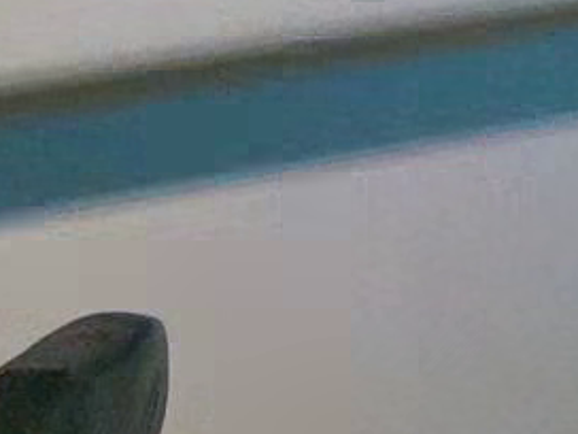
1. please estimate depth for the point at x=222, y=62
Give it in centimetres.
23.7 centimeters
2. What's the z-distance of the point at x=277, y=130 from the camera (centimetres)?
25.2 centimeters
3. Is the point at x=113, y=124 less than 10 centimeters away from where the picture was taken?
no
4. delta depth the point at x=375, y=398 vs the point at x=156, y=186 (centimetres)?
5.6 centimeters
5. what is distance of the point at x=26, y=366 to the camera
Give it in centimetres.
8.1 centimeters
